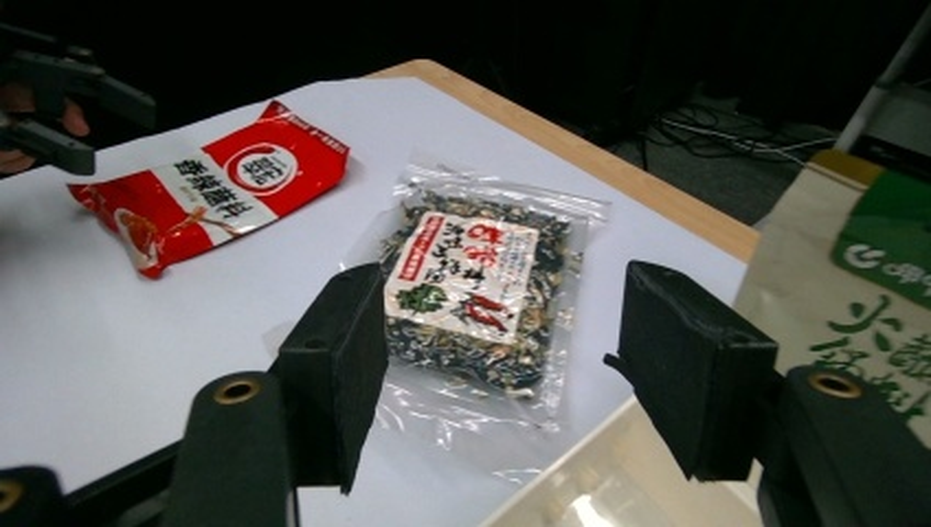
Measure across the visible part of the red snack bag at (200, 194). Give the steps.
Actual span ≈ 21.1 cm
Edge pixels: (112, 231), (336, 140)
Apparent span = sqrt((336 - 112)^2 + (231 - 140)^2) = 242 px
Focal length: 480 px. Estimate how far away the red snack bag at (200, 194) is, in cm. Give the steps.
Depth = focal length * actual span / apparent span = 480 * 21.1 / 242 = 41.9 cm
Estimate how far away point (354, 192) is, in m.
0.46
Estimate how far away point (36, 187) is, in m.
0.46
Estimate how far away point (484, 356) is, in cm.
31.2
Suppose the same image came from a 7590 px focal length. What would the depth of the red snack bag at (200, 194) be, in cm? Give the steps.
Depth = focal length * actual span / apparent span = 7590 * 21.1 / 242 = 661.8 cm
